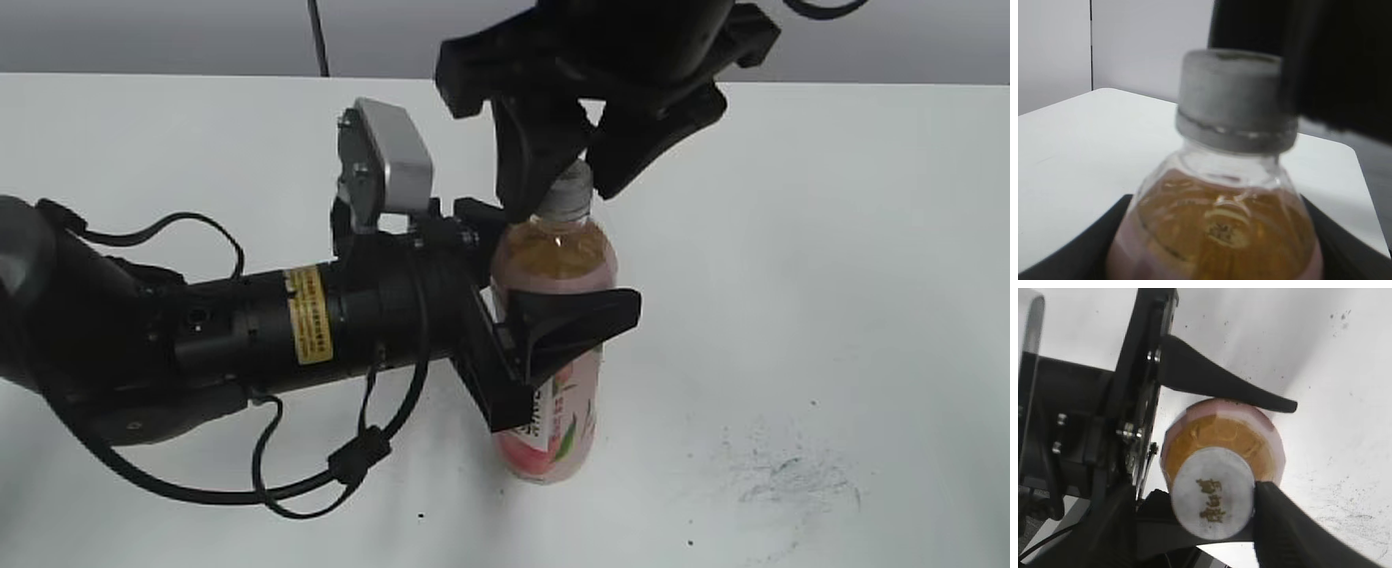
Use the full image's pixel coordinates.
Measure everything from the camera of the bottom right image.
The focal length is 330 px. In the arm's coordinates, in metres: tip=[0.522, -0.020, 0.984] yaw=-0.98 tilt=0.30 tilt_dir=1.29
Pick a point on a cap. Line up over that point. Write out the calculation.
Cap: at (1212, 495)
Where the gripper would land: (1195, 508)
Error right in the image ≈ 0.008 m
Error up in the image ≈ 0.008 m
Image right, in the arm's axes = (cos(yaw), sin(yaw)) = (cos(-0.98), sin(-0.98)) = (0.557, -0.830)
Image up, in the arm's axes = (-sin(yaw), cos(yaw)) = (0.830, 0.557)
Move = error right × image right + error up × image up = 0.008 × (0.557, -0.830) + 0.008 × (0.830, 0.557) = (0.011, -0.002) m
New position = tip + move = (0.522, -0.020) + (0.011, -0.002) = (0.533, -0.022) m
Distance to move = √(0.011² + (-0.002)²) = 0.011 m
Lined up before moving (within 0.02 m)? 0.011 < 0.02, so yes
